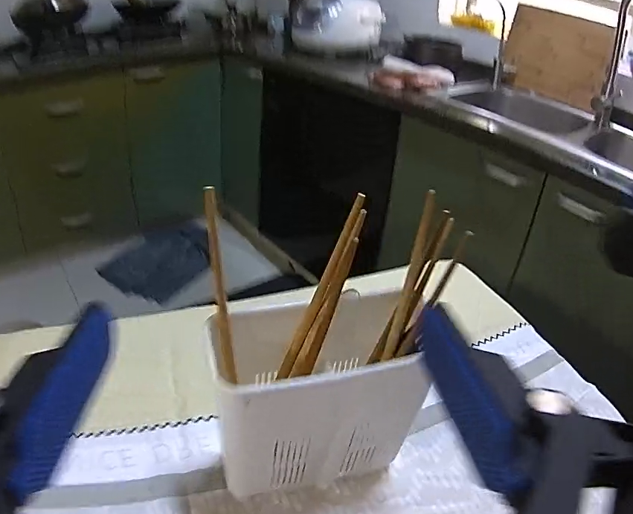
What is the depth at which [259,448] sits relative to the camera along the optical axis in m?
0.270

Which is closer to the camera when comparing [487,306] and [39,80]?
[487,306]

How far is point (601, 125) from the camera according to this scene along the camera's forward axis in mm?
1027

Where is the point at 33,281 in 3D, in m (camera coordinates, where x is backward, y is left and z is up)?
(-1.514, 1.068, -0.126)

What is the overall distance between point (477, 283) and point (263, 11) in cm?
192.5

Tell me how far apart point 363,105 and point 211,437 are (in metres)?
0.981

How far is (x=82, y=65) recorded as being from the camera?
1.279 meters

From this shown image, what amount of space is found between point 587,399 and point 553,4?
4.227 ft

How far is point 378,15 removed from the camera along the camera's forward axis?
144.3 centimetres

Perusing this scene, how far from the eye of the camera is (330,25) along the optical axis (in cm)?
135.8

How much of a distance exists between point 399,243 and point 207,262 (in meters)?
0.840

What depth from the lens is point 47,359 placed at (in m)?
0.091

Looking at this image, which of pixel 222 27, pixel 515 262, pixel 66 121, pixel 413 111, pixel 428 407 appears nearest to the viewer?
pixel 428 407

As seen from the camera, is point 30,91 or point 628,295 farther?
point 30,91

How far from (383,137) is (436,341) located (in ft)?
3.579

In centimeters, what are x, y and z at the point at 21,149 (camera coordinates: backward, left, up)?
(-128.4, 99.4, 34.0)

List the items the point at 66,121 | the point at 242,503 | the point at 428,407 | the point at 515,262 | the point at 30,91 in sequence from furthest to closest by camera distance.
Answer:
the point at 66,121
the point at 30,91
the point at 515,262
the point at 428,407
the point at 242,503

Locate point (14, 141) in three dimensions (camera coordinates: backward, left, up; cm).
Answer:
(-125.6, 100.7, 36.0)

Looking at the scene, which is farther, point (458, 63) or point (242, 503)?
point (458, 63)

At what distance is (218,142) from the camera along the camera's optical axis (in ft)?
5.905

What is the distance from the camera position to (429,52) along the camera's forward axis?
123.4 centimetres

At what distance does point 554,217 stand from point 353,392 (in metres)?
0.762

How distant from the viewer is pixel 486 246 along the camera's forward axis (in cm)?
100.6
